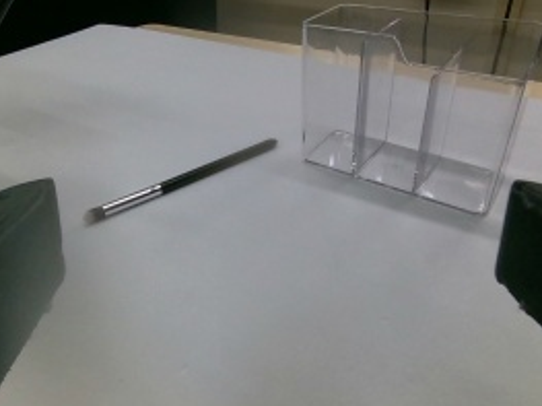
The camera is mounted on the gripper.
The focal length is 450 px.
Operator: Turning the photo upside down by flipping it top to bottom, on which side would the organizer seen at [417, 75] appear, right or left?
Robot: right
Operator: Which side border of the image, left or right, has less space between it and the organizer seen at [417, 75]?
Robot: right
